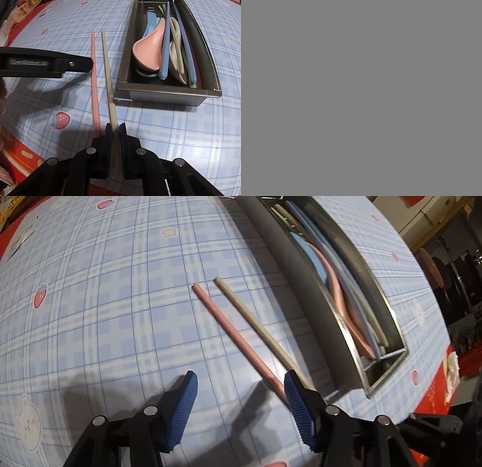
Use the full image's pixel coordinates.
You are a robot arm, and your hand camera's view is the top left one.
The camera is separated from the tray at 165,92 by 10 cm.
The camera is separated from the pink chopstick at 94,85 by 16 cm.
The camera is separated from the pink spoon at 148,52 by 13 cm.
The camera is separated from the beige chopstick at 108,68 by 17 cm.
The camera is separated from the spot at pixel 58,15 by 31 cm.
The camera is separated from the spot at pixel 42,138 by 14 cm.
